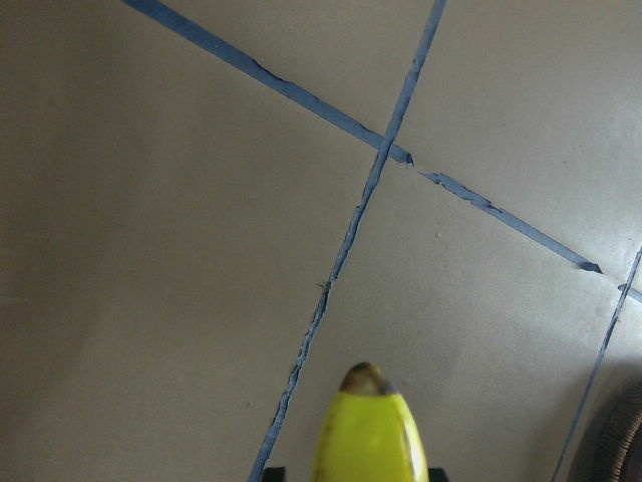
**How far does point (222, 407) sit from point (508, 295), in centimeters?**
28.1 cm

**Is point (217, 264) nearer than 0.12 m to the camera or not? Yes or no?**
no

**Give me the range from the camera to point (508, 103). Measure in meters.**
0.392 m

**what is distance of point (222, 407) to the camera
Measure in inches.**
12.2 in

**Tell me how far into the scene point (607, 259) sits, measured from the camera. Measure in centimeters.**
51.4 cm

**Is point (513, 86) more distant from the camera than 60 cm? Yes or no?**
no

